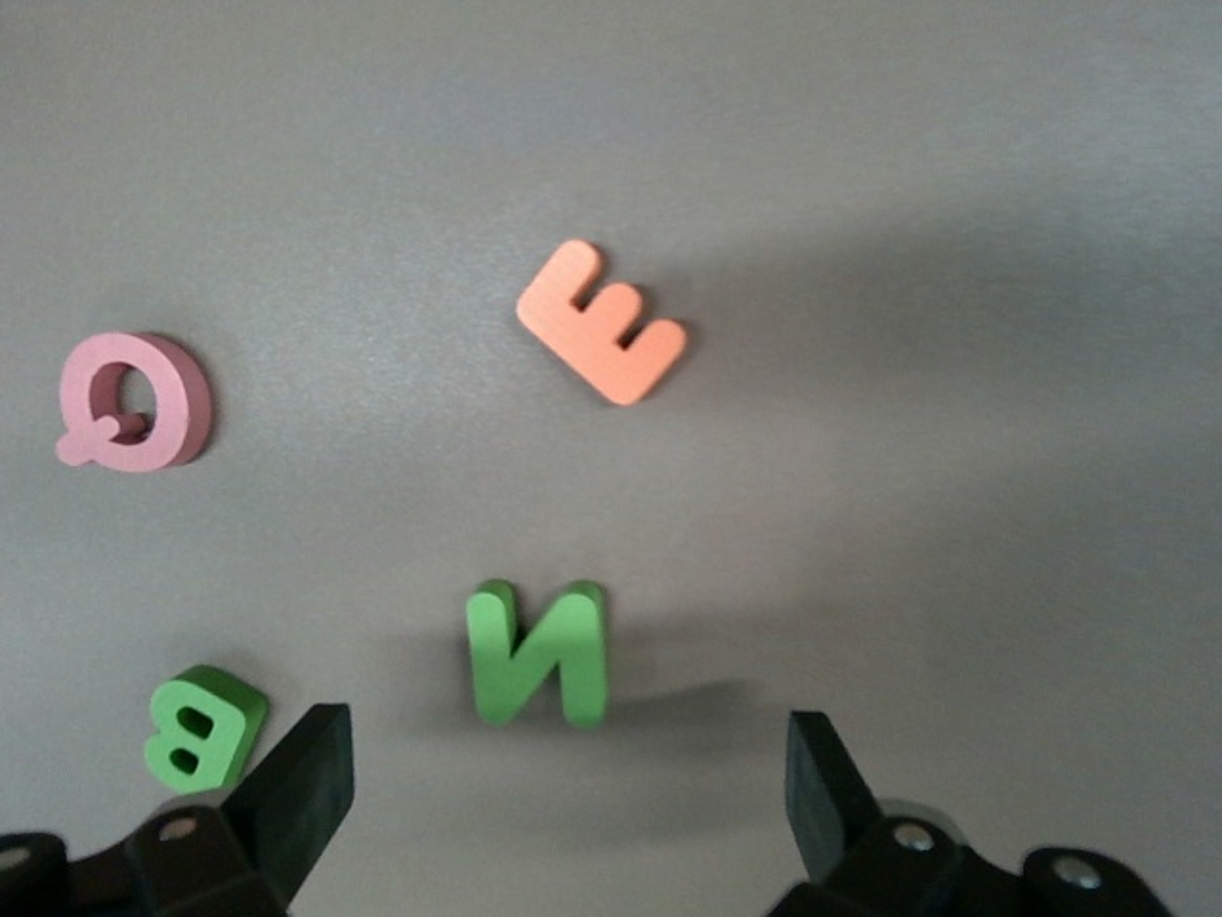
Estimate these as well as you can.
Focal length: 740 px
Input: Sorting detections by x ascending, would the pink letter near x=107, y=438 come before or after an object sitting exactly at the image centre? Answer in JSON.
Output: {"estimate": "before"}
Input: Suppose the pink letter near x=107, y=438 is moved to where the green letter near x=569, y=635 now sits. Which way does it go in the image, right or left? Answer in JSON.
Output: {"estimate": "right"}
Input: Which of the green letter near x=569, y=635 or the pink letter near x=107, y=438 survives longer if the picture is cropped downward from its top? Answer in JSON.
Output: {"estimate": "the green letter"}
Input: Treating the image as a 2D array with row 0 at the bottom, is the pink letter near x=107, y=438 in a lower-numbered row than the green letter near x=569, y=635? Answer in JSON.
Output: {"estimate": "no"}
